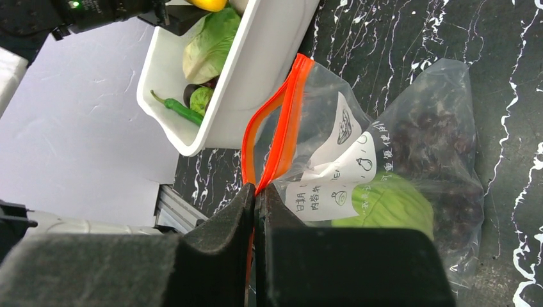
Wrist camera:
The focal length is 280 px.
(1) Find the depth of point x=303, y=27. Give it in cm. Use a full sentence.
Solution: Point x=303, y=27 has a depth from the camera of 46.7 centimeters.
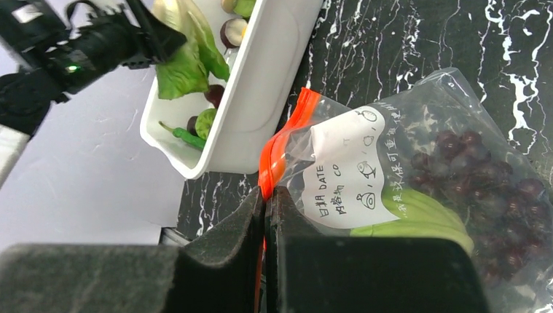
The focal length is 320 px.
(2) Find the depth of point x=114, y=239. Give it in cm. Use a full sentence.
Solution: Point x=114, y=239 has a depth from the camera of 77.5 centimeters.
